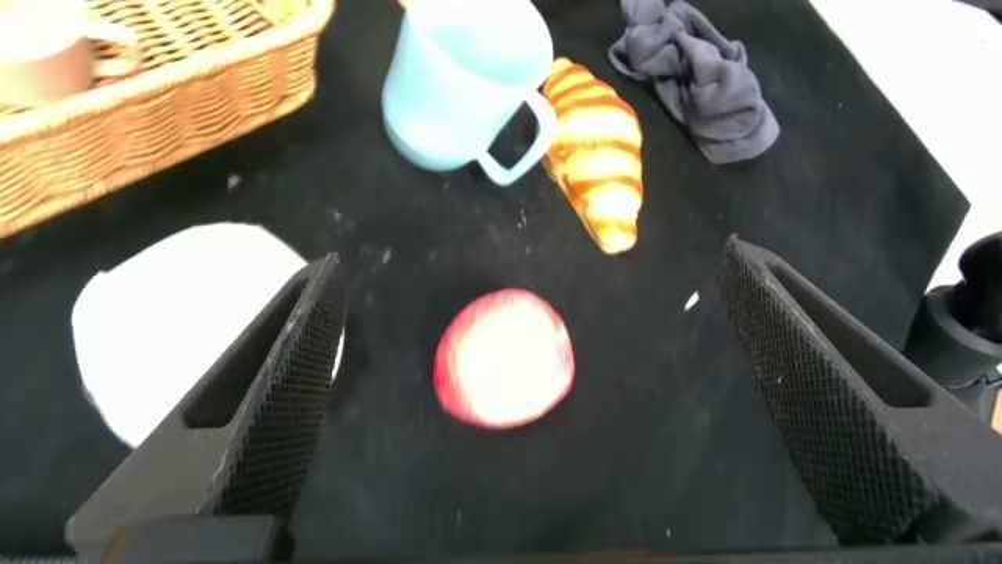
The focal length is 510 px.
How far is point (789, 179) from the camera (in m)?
0.483
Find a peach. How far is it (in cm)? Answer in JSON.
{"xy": [504, 359], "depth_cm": 23.4}
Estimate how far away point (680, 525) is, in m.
0.310
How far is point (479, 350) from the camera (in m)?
0.234
